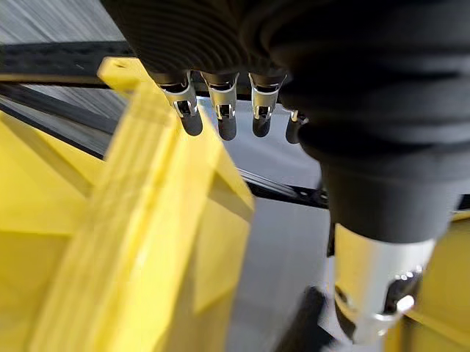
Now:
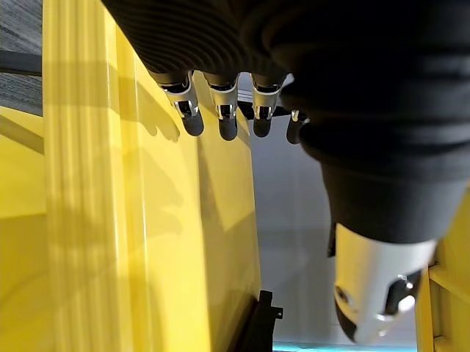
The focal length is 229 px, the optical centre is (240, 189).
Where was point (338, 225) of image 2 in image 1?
on the gripper
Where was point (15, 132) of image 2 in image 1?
[50, 155]
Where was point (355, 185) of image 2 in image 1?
on the gripper
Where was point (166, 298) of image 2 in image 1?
out of view
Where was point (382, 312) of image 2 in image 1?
on the gripper
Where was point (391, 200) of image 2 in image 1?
on the gripper
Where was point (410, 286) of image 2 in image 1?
on the gripper
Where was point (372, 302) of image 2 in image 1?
on the gripper
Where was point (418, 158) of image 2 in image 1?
on the gripper
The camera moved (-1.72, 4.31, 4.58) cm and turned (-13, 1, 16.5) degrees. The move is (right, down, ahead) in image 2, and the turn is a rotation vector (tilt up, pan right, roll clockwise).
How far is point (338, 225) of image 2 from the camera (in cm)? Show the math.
In image 1: it moves with the camera, so can't triangulate
Depth: about 7.0 cm
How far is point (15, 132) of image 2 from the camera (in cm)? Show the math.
In image 1: (50, 155)
Lens distortion: small
With the camera's turn undone = (50, 155) rotated by (13, -1, -16.5) degrees = (27, 160)
Parallax in y = 160 - 132 = 28 px
Pixels from centre = 160 - 189 = -29 px
Depth = (focal length * move down - pixels from centre * move ahead) / parallax = (229 * 4.31 - (-29) * 4.58) / 28 = (986.99 - (-132.82)) / 28 = 1119.81 / 28 = 40.0 cm
